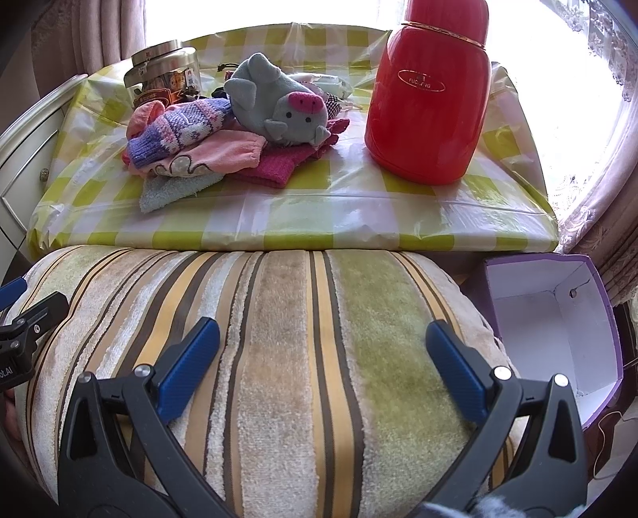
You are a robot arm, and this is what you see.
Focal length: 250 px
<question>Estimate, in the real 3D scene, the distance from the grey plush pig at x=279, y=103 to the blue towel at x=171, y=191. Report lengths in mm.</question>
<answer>About 142 mm, straight-line.</answer>
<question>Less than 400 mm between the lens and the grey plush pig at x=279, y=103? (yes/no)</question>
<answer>Yes</answer>
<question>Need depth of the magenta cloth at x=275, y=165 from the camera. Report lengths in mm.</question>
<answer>The camera is 228 mm from the magenta cloth at x=275, y=165.</answer>
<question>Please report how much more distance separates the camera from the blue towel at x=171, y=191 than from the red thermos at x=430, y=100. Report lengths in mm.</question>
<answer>That's about 32 mm.</answer>
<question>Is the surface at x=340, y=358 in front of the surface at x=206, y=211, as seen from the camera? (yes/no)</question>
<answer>Yes</answer>
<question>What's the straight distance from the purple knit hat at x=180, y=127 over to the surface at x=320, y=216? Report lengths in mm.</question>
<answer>About 173 mm apart.</answer>
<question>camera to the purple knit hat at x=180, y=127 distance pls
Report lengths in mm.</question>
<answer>About 198 mm.</answer>
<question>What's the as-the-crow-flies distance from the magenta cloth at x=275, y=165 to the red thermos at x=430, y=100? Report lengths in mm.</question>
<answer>Close to 160 mm.</answer>
